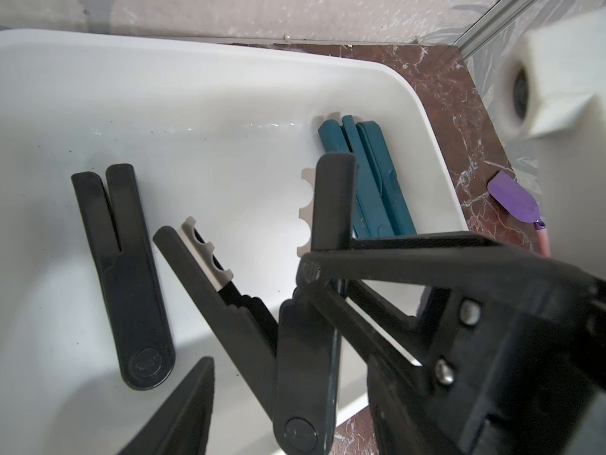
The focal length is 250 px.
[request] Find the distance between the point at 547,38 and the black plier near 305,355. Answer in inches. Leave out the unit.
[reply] 5.2
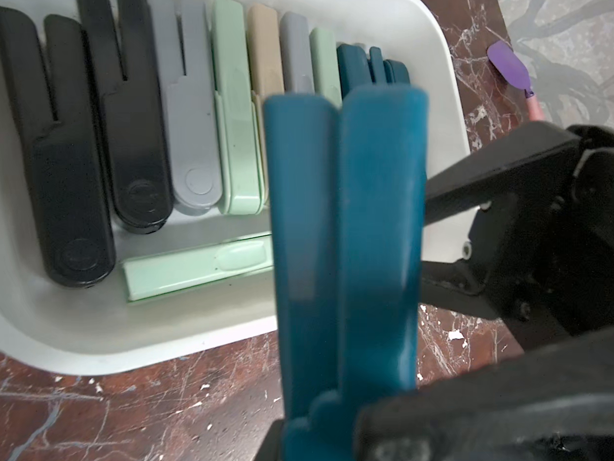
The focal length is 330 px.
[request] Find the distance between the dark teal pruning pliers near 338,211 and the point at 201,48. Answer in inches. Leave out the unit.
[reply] 9.0
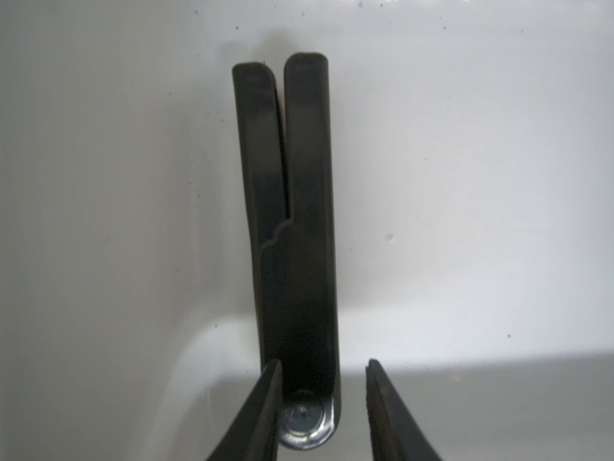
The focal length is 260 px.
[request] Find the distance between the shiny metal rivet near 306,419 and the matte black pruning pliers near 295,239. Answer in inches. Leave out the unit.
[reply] 2.5
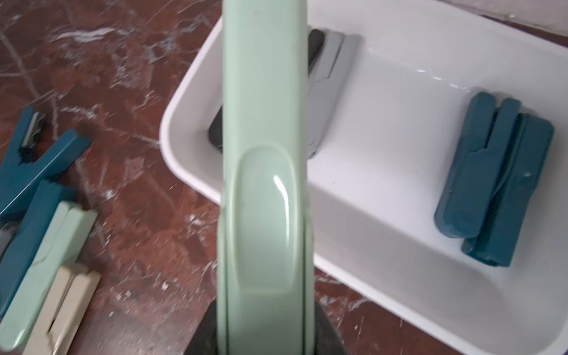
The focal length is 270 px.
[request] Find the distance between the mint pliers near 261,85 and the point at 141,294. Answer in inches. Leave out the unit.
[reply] 11.7
